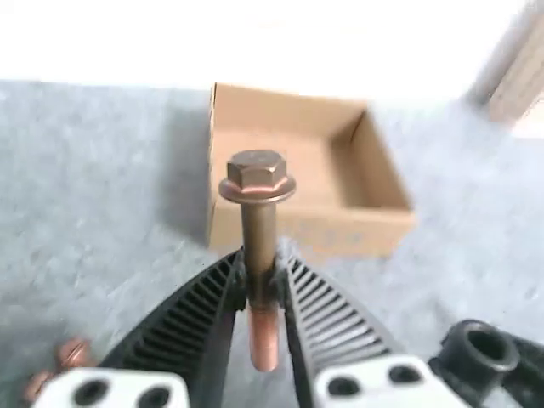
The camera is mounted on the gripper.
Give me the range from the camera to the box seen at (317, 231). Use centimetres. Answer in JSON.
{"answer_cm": 28}

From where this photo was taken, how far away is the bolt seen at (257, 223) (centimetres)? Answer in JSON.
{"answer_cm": 11}

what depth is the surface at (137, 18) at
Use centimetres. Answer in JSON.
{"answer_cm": 37}

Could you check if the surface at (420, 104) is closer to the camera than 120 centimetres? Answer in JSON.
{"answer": true}

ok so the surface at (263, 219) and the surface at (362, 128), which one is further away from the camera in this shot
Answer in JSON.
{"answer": "surface at (362, 128)"}

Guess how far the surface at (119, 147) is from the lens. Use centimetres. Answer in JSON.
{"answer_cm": 35}

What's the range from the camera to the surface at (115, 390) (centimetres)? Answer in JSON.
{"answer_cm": 7}

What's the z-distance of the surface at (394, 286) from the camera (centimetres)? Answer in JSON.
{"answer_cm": 31}

